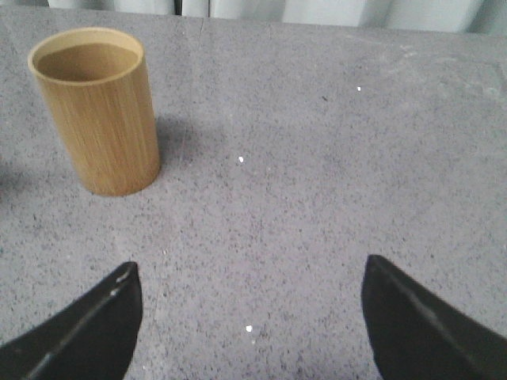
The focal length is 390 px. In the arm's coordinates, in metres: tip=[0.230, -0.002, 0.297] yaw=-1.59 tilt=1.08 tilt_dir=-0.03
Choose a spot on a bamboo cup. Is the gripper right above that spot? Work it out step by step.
Bamboo cup: pixel (90, 71)
Where the gripper would land: below the image
Error right in the image ≈ -0.140 m
Error up in the image ≈ 0.238 m
Image right, in the arm's axes = (cos(yaw), sin(yaw)) = (cos(-1.59), sin(-1.59)) = (-0.019, -1.000)
Image up, in the arm's axes = (-sin(yaw), cos(yaw)) = (1.000, -0.019)
Move = error right × image right + error up × image up = -0.140 × (-0.019, -1.000) + 0.238 × (1.000, -0.019) = (0.241, 0.135) m
Target = tip + move = (0.230, -0.002) + (0.241, 0.135) = (0.471, 0.133) m
Distance to move = √(0.241² + 0.135²) = 0.276 m
Lined up (within 0.02 m)? 0.276 ≥ 0.02, so no
